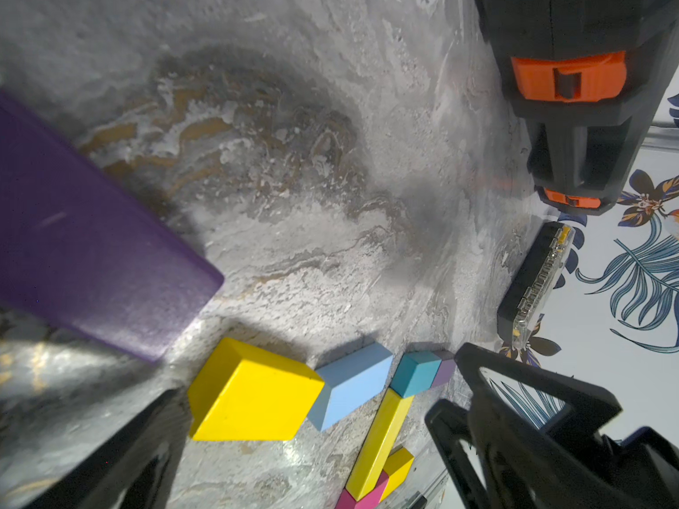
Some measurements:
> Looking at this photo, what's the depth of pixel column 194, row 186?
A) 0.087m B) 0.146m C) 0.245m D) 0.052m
A
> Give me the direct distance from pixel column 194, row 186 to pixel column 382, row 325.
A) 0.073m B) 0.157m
B
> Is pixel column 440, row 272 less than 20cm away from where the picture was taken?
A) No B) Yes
A
